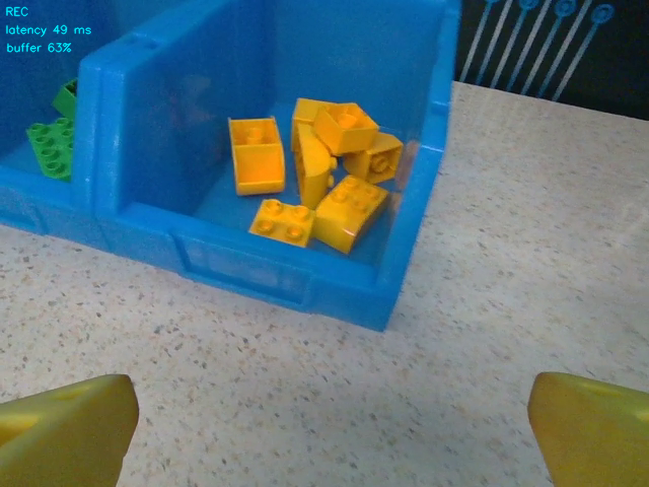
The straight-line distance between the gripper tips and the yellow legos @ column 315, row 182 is 18.9 centimetres.
